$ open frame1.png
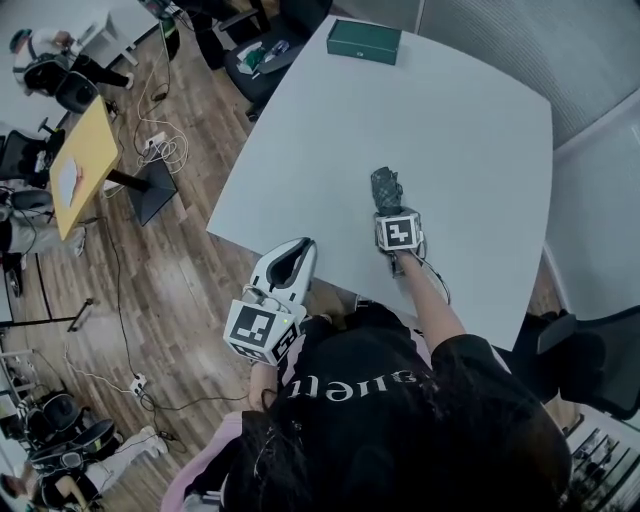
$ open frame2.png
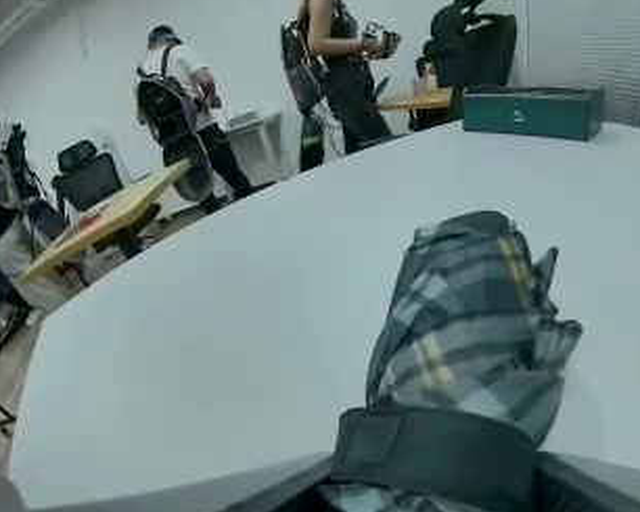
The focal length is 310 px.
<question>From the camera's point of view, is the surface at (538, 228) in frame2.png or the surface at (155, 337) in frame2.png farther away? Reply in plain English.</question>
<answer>I think the surface at (155, 337) in frame2.png.</answer>
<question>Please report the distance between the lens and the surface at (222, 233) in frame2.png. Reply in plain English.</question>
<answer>Maybe 40.5 centimetres.</answer>
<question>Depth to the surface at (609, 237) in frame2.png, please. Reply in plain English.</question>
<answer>It's roughly 16.6 centimetres from the lens.</answer>
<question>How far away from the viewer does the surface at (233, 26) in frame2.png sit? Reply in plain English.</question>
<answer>The camera is 252.7 centimetres from the surface at (233, 26) in frame2.png.</answer>
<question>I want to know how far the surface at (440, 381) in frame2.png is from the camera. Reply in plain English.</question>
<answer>8.3 centimetres.</answer>
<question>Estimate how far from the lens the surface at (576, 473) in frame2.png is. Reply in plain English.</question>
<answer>Looks like 5.2 centimetres.</answer>
